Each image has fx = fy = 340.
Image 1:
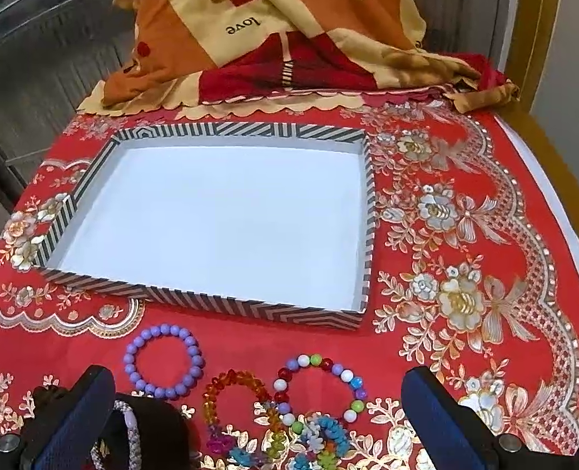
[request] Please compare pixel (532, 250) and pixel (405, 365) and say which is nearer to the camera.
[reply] Pixel (405, 365) is closer.
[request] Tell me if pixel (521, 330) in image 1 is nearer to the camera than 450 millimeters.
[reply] Yep.
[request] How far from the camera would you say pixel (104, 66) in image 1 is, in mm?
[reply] It's roughly 711 millimeters from the lens.
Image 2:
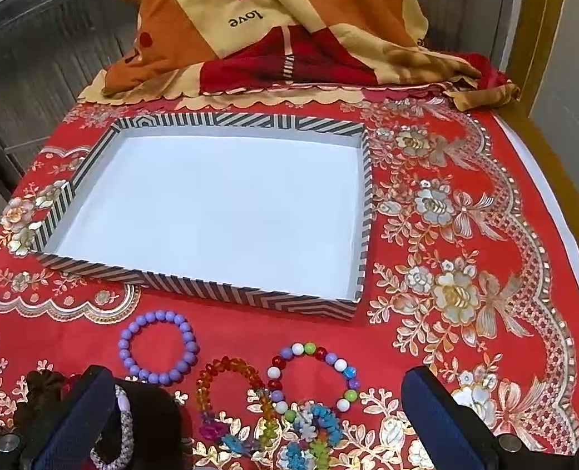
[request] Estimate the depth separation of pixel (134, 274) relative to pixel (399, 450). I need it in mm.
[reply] By about 62 millimeters.
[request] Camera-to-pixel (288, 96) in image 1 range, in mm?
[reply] Estimated at 493 millimeters.
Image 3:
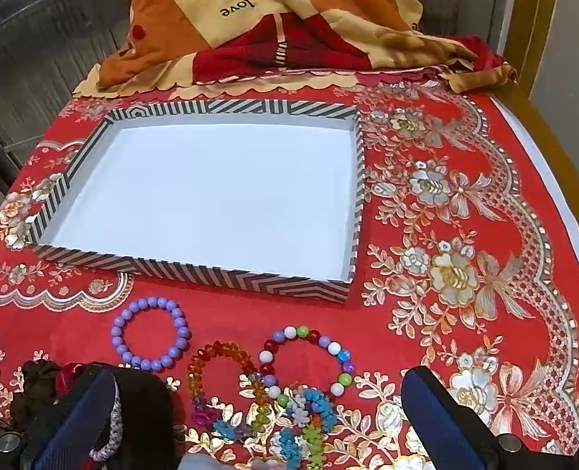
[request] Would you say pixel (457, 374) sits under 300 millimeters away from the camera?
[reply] Yep.
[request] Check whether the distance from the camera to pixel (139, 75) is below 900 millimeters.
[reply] Yep.
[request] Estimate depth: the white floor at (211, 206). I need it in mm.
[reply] Around 334 millimeters.
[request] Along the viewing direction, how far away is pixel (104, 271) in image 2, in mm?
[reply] About 276 millimeters.
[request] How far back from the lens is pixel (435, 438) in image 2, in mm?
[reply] It's 80 millimeters away.
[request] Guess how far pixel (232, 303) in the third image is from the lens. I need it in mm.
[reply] Looks like 273 millimeters.
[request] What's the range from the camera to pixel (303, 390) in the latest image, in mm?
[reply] Roughly 224 millimeters.
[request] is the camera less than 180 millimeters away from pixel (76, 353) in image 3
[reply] Nope.
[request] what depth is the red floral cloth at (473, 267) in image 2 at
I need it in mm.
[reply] The red floral cloth at (473, 267) in image 2 sits about 301 millimeters away.
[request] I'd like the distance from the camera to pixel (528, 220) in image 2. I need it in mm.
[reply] I'd say 336 millimeters.
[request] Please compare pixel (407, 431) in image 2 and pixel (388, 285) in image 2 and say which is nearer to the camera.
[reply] That's pixel (407, 431) in image 2.
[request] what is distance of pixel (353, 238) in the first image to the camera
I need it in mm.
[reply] Maybe 324 millimeters.
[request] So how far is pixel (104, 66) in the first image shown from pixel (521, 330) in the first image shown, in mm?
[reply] It comes to 972 millimeters.
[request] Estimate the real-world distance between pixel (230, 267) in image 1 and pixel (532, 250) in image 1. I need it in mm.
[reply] 322 millimeters
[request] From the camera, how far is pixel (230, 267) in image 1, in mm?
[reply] It's 310 millimeters away.
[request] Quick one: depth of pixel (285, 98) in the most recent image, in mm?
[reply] Maybe 452 millimeters.
